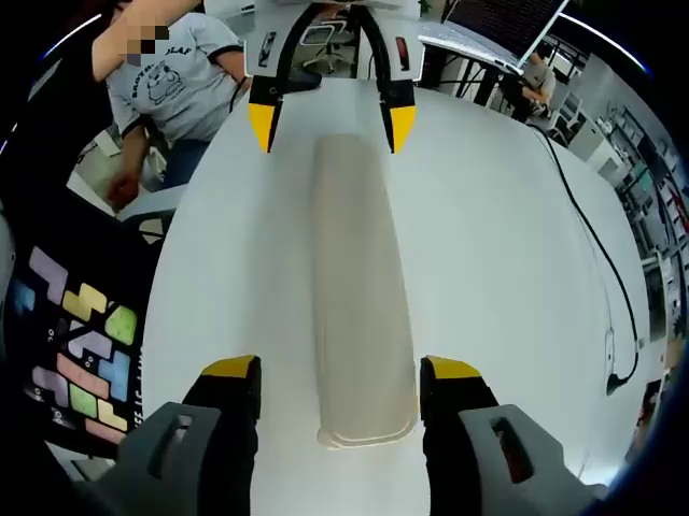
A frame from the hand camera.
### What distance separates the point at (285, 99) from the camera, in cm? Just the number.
26.2

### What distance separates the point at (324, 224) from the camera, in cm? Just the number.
17.2

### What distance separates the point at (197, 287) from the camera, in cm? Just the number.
15.2

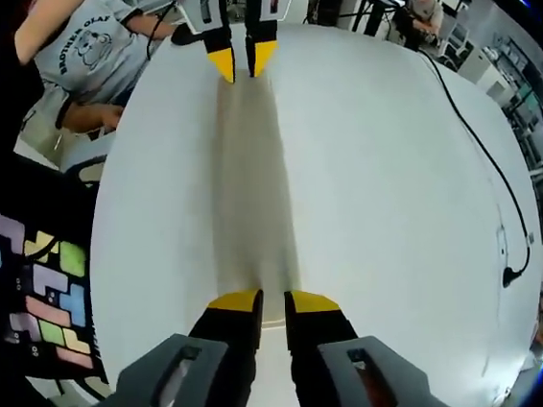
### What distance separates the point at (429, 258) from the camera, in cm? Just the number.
15.6

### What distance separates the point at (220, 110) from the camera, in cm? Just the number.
18.8

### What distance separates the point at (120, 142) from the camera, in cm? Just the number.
18.1

